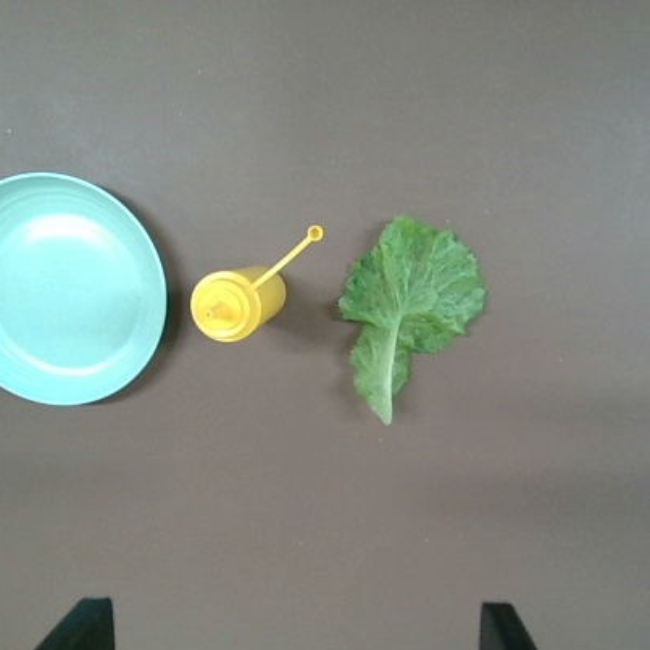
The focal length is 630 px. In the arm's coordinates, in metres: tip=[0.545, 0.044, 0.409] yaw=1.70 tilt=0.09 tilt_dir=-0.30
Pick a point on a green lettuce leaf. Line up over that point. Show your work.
Green lettuce leaf: pixel (405, 308)
Spot straight below the gripper: (344, 368)
Gap right in the picture ≈ 0.053 m
Gap up in the picture ≈ 0.055 m
Picture right, in the arm's axes = (cos(yaw), sin(yaw)) = (cos(1.70), sin(1.70)) = (-0.129, 0.992)
Picture up, in the arm's axes = (-sin(yaw), cos(yaw)) = (-0.992, -0.129)
Move = gap right × picture right + gap up × picture up = 0.053 × (-0.129, 0.992) + 0.055 × (-0.992, -0.129) = (-0.061, 0.045) m
New position = tip + move = (0.545, 0.044) + (-0.061, 0.045) = (0.484, 0.089) m
Length of the move = √((-0.061)² + 0.045²) = 0.076 m
Lined up before moving (within 0.02 m)? 0.076 ≥ 0.02, so no
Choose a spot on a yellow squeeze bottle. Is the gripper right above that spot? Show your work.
Yellow squeeze bottle: pixel (237, 302)
Spot straight below the gripper: (344, 368)
Gap right in the picture ≈ -0.064 m
Gap up in the picture ≈ 0.069 m
Picture right, in the arm's axes = (cos(yaw), sin(yaw)) = (cos(1.70), sin(1.70)) = (-0.129, 0.992)
Picture up, in the arm's axes = (-sin(yaw), cos(yaw)) = (-0.992, -0.129)
Move = gap right × picture right + gap up × picture up = -0.064 × (-0.129, 0.992) + 0.069 × (-0.992, -0.129) = (-0.060, -0.072) m
New position = tip + move = (0.545, 0.044) + (-0.060, -0.072) = (0.485, -0.028) m
Length of the move = √((-0.060)² + (-0.072)²) = 0.094 m
Lined up (within 0.02 m)? 0.094 ≥ 0.02, so no
